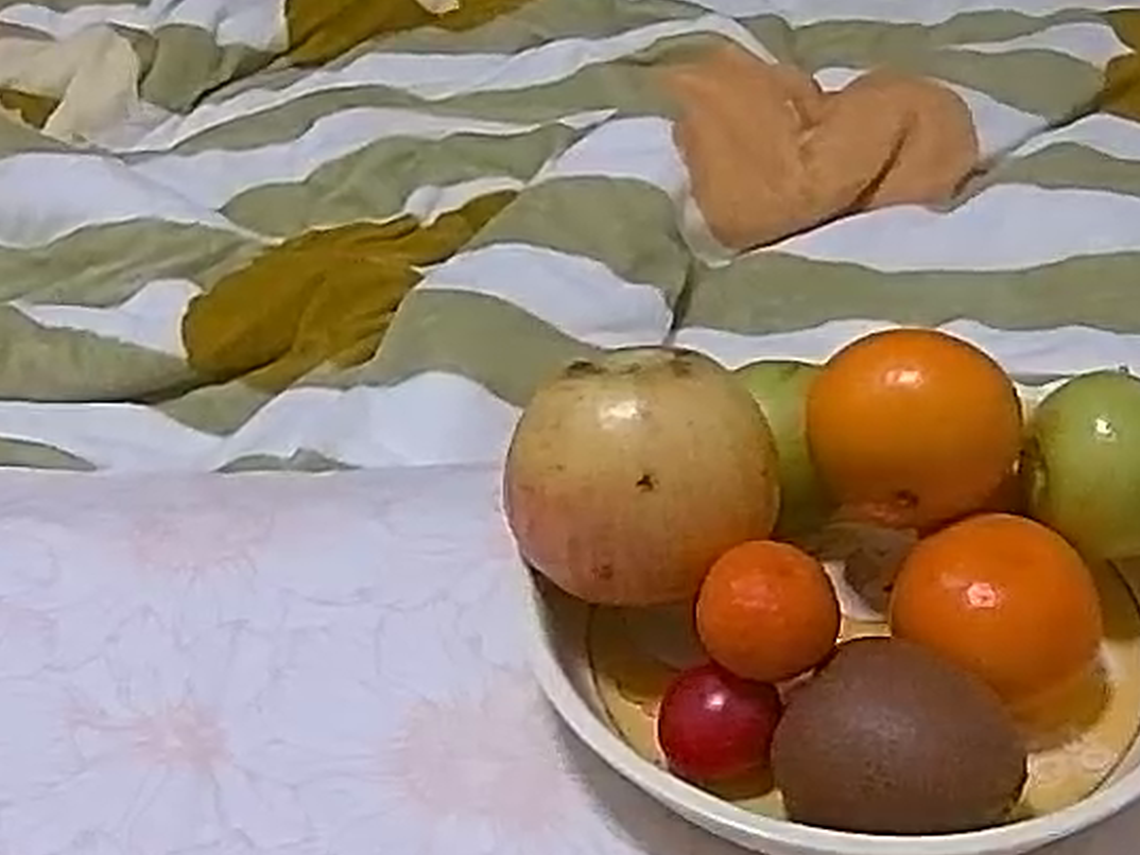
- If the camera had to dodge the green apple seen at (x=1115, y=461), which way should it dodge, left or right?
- left
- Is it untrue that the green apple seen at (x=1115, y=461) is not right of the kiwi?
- yes
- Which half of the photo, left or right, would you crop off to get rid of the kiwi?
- right
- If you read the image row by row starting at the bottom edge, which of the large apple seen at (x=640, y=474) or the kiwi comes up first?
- the kiwi
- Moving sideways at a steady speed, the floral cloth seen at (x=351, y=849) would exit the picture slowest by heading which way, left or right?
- right
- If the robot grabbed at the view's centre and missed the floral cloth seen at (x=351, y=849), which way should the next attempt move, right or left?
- left
